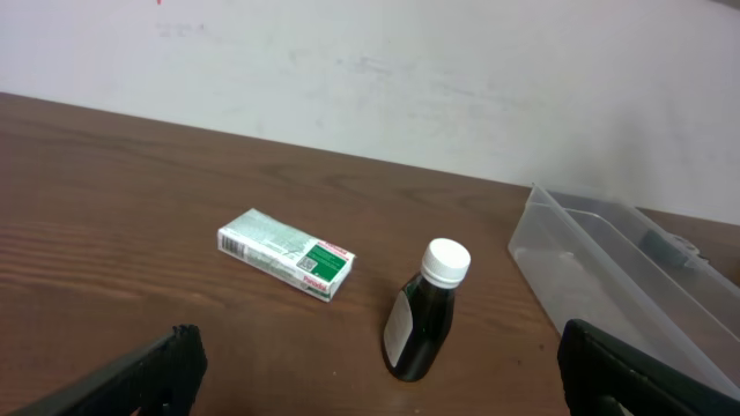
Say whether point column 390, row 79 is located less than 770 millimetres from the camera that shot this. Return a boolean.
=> true
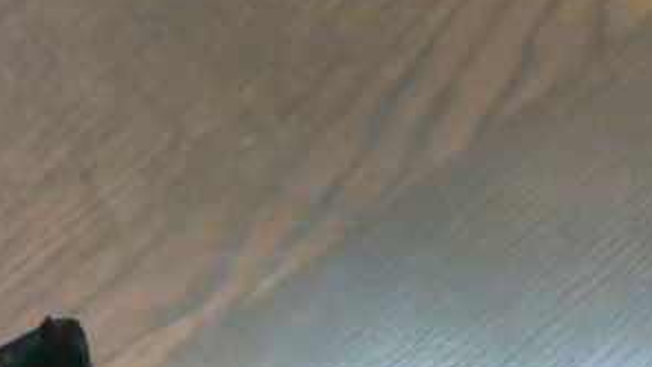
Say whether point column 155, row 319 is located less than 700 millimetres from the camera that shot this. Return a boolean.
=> true
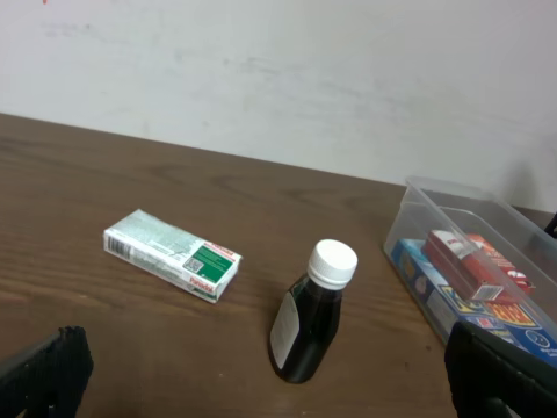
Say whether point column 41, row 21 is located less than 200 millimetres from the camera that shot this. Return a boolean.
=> false
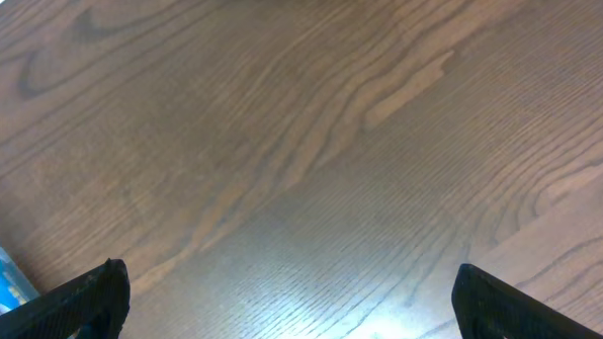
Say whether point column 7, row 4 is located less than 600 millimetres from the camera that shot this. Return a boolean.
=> true
